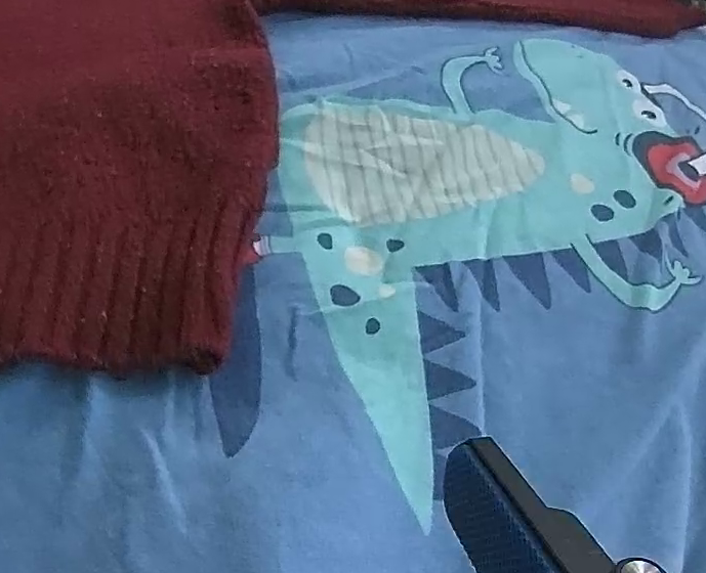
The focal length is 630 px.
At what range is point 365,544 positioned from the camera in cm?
20.2

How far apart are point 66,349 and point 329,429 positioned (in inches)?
4.06

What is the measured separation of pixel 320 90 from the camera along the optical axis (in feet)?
1.15

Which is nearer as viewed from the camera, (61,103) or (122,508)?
(122,508)

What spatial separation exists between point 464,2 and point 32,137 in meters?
0.32

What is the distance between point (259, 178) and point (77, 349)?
0.12 meters

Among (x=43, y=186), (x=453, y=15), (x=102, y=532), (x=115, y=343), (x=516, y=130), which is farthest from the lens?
(x=453, y=15)

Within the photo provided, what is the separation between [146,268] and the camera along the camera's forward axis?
0.801 ft

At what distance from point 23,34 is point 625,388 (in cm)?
41.9

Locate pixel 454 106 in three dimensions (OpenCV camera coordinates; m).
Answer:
(0.061, -0.101, 0.351)

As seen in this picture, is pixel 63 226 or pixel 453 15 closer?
pixel 63 226

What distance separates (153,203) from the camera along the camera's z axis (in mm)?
268

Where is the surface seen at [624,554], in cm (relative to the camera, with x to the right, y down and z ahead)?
(10.8, 9.9, 21.0)

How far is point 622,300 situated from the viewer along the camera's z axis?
0.929 feet

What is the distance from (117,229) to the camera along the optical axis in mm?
257

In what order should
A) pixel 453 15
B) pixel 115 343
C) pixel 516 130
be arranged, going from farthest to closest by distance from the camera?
pixel 453 15 → pixel 516 130 → pixel 115 343

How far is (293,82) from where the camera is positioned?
1.157 ft

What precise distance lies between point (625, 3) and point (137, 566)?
0.55 metres

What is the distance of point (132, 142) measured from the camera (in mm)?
293

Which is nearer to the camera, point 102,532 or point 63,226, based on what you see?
point 102,532

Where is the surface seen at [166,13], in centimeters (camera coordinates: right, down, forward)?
(-11.8, -18.4, 38.4)

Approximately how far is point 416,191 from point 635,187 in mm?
132

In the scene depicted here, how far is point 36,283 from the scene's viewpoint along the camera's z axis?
23.3 cm
